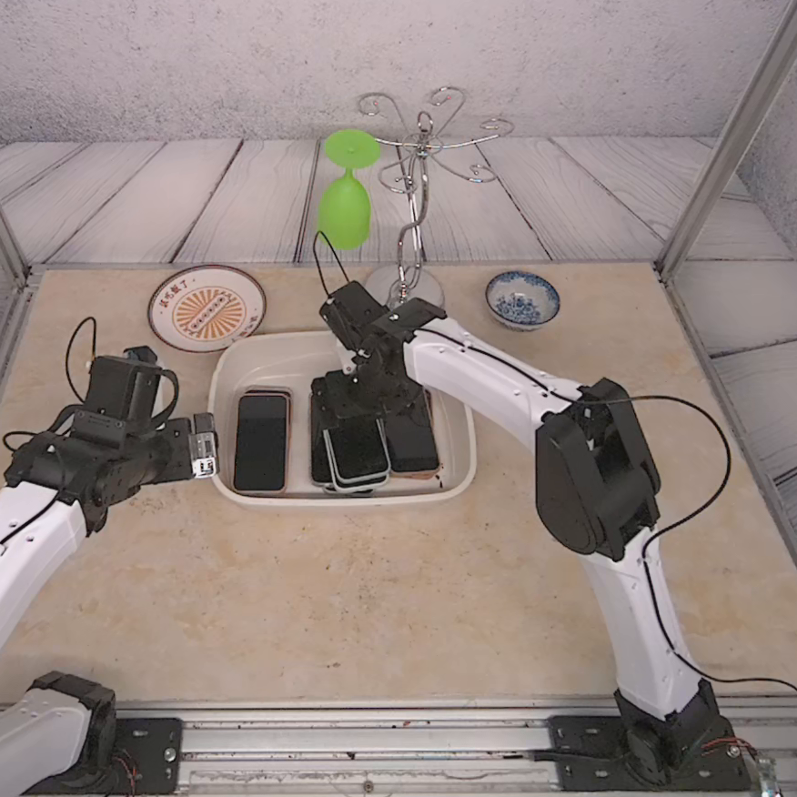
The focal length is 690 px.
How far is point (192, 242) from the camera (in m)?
1.240
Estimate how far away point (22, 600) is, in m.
0.489
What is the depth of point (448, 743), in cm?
75.9
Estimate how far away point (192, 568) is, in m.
0.894
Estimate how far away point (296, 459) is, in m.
0.990
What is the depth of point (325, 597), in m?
0.866
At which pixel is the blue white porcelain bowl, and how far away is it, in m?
(520, 300), 1.168 m
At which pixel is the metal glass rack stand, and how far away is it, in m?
(401, 278), 1.160 m
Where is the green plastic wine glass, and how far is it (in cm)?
(343, 222), 99.7 cm
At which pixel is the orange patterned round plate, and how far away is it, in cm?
(203, 308), 117.6 cm
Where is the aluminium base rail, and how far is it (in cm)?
(423, 755), 76.1 cm
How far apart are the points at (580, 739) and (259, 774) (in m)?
0.353
